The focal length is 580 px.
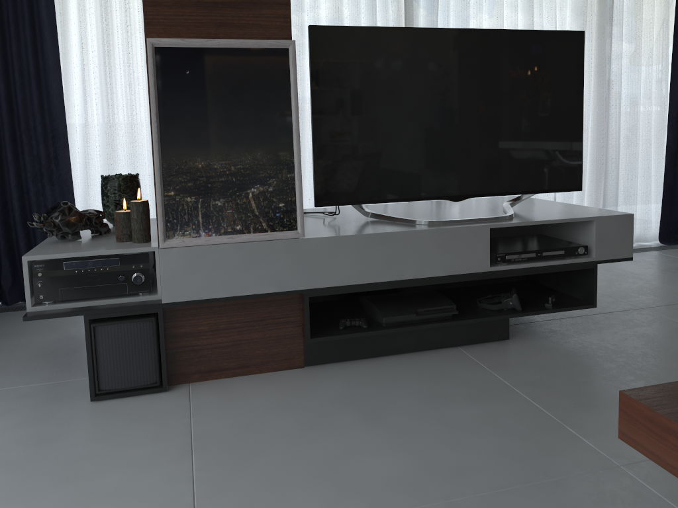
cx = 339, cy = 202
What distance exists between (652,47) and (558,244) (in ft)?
8.31

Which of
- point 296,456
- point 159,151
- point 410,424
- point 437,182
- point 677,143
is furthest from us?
point 677,143

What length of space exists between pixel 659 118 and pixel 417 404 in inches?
136

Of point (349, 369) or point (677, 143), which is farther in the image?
point (677, 143)

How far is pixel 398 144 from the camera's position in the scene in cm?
237

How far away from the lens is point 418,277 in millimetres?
2231

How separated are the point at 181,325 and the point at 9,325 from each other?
1304mm

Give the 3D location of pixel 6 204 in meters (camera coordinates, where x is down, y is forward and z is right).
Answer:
(0.01, 3.19, -1.81)

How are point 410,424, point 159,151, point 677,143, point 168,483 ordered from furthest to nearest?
1. point 677,143
2. point 159,151
3. point 410,424
4. point 168,483

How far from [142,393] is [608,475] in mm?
1451

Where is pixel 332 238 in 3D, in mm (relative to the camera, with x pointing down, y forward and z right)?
(133, 2127, -23)

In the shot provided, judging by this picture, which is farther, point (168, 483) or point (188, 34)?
point (188, 34)

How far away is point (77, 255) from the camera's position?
1955 mm

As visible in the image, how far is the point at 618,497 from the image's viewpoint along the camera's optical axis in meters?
1.37

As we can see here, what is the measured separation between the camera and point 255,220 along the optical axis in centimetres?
206

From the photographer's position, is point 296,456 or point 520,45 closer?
point 296,456

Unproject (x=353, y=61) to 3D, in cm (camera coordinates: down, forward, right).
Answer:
(-55, 229, 6)

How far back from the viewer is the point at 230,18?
6.60ft

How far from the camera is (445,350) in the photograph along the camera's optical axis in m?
2.34

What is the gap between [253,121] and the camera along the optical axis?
6.71ft

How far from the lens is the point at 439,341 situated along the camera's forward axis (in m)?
2.34

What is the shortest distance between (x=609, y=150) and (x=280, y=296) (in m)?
3.09

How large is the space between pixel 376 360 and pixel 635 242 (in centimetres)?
299
